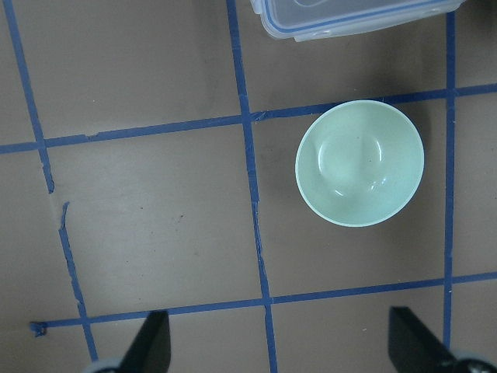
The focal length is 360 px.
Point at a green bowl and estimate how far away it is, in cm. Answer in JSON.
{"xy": [359, 162], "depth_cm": 43.3}
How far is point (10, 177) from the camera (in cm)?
44.1
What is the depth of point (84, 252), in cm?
46.5
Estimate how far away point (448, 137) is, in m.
0.430
